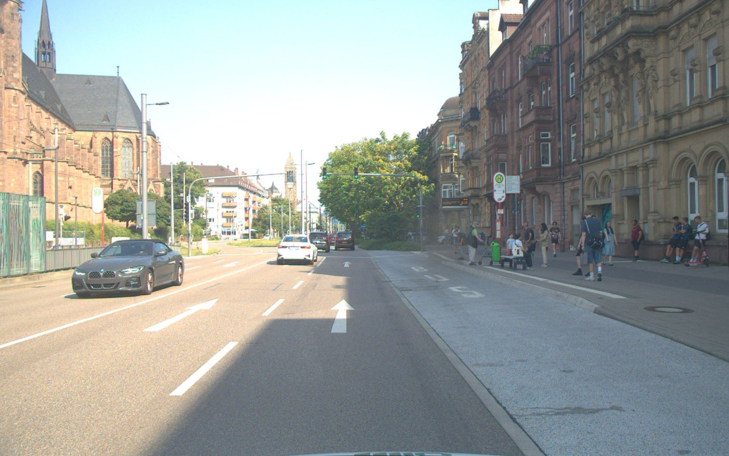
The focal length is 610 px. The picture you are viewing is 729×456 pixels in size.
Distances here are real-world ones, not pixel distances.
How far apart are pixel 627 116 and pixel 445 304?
63.8 ft

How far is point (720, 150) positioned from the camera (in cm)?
2165

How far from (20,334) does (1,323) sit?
6.36ft

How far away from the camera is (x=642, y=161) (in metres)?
26.7

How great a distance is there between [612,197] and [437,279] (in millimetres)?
14128

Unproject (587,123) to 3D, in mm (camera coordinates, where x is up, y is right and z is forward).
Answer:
(5240, 11882, 33485)

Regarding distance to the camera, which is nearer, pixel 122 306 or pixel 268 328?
pixel 268 328

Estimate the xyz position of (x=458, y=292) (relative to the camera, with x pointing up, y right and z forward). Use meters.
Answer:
(-1.62, 2.20, 15.39)

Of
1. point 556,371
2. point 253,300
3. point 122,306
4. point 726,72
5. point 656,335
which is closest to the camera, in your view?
point 556,371

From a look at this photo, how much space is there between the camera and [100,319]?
11060 millimetres

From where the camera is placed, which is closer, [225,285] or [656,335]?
[656,335]

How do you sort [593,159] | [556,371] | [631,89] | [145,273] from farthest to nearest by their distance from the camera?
1. [593,159]
2. [631,89]
3. [145,273]
4. [556,371]

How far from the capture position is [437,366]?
7.22 metres

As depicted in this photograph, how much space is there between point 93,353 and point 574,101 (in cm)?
3259

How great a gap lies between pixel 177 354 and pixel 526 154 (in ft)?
118

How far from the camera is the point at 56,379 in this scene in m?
6.45

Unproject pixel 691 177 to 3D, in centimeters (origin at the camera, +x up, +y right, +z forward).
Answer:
(176, 1271, 2422)

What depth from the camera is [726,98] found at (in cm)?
2132

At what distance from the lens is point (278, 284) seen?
18977 millimetres

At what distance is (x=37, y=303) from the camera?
14724 millimetres

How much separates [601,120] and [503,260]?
12915 mm

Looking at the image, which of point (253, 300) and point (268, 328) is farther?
point (253, 300)

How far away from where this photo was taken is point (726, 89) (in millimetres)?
21332
